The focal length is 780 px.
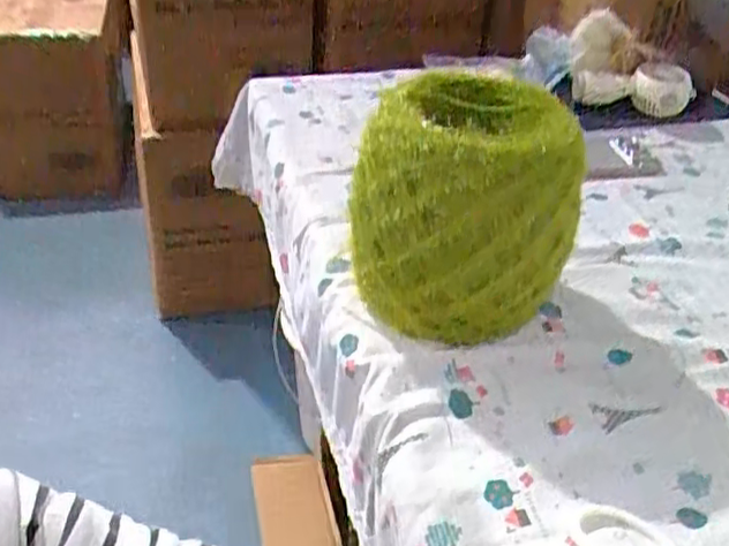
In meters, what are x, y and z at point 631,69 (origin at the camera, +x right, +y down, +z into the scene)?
(0.308, -0.235, 0.894)

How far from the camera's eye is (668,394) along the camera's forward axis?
0.54 m

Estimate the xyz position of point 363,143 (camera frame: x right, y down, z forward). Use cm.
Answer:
(0.0, -9.3, 55.3)

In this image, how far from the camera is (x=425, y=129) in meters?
0.48

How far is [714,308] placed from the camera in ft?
2.03

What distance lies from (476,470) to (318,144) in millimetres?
440

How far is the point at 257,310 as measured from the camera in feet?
5.35

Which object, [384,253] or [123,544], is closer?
[123,544]

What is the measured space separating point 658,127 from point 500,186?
50.2 cm

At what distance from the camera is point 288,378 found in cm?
161.7

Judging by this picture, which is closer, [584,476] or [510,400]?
[584,476]

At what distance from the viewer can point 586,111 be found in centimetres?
87.7

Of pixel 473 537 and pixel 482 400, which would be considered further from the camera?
pixel 482 400

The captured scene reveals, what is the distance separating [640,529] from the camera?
0.45 m

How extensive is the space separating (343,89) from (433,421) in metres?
0.54

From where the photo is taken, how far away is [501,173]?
48.0 centimetres

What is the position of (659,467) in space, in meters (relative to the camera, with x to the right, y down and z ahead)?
(0.184, 0.121, 0.484)

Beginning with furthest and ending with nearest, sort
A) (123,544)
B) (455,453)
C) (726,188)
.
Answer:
(726,188)
(455,453)
(123,544)

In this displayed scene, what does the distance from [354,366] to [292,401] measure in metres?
1.07

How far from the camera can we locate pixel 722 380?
55.4cm

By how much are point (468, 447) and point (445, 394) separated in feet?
0.14

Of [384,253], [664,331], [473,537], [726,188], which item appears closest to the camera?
[473,537]

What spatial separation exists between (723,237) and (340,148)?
15.15 inches
